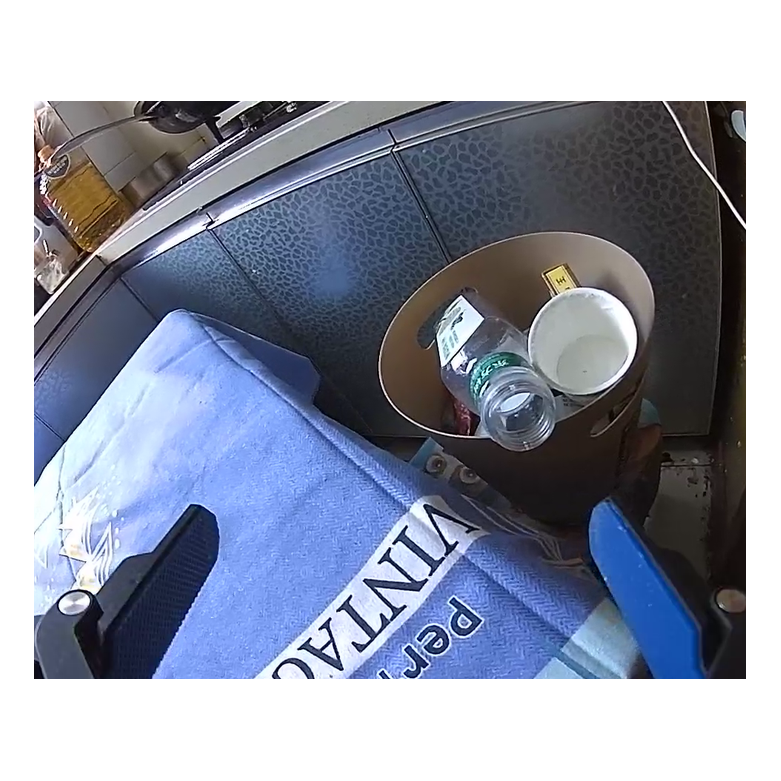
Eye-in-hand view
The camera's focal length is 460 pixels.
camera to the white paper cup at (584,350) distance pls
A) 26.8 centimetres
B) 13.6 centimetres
A) 26.8 centimetres
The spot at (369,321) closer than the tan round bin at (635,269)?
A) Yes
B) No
B) No
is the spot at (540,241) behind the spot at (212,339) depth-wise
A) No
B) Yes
A) No
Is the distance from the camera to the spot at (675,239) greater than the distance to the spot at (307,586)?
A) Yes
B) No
A) Yes
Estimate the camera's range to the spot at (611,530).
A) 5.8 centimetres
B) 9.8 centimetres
B) 9.8 centimetres
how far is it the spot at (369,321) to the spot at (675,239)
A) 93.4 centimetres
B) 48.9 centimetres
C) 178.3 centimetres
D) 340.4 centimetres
B) 48.9 centimetres
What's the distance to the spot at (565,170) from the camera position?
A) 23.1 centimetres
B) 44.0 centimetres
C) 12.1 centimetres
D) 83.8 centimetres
B) 44.0 centimetres
